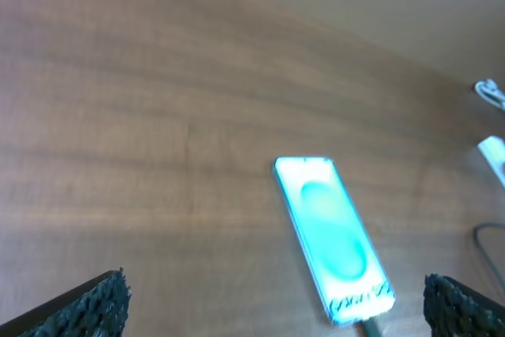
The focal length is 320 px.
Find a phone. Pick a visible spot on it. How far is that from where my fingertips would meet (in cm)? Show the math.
Where the fingertips would meet: at (279, 290), depth ≈ 9.5 cm
Phone: at (357, 294), depth ≈ 24.9 cm
Ahead = object depth - fingertip depth = 24.9 - 9.5 = 15.4 cm
Right of the fingertips ≈ 5.9 cm
Down from the fingertips ≈ 5.7 cm
Total distance = √(ahead² + right² + down²) = √(15.4² + 5.9² + 5.7²) = 17.4 cm
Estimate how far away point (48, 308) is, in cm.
6.8
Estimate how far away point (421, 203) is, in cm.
38.1
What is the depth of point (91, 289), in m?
0.078
